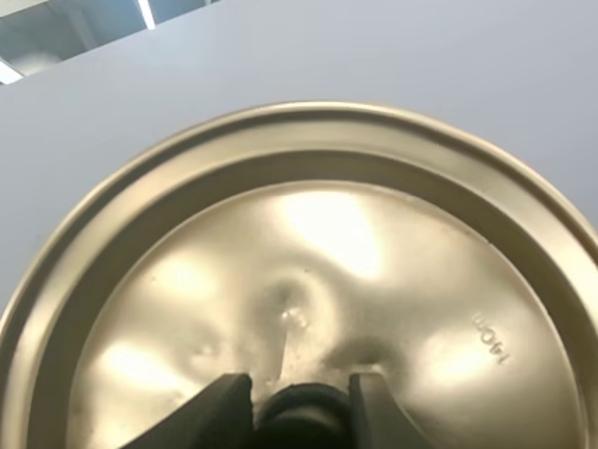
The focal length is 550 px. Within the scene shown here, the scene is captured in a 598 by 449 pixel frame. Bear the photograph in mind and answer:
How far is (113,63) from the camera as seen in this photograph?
0.428m

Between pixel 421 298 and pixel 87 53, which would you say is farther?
pixel 87 53

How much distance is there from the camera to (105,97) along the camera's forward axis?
1.407ft

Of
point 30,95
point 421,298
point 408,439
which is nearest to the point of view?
point 408,439

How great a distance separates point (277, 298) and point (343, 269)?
19mm

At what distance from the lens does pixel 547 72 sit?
462 millimetres

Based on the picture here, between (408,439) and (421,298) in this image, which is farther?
(421,298)

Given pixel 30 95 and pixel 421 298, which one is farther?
pixel 30 95

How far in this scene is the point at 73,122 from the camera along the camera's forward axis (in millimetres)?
429

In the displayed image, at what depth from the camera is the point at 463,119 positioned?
45.5 centimetres

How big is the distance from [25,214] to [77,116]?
83mm

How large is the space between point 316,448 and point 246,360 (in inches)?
1.66

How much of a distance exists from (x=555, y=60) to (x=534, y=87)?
31 mm

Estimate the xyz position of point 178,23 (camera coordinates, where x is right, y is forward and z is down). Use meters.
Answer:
(-0.089, 0.430, -0.150)

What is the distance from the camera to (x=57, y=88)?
42.6 centimetres

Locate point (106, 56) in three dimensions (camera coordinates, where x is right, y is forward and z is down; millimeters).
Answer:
(-141, 428, -123)

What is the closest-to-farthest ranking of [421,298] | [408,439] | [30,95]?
1. [408,439]
2. [421,298]
3. [30,95]

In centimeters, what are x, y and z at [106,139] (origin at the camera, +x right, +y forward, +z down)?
(-14.3, 43.1, -6.3)

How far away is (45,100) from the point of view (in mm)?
425

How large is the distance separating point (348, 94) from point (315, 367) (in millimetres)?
337

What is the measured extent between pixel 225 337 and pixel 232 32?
33.7 cm

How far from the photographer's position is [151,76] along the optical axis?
0.431m

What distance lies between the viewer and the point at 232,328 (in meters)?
0.148
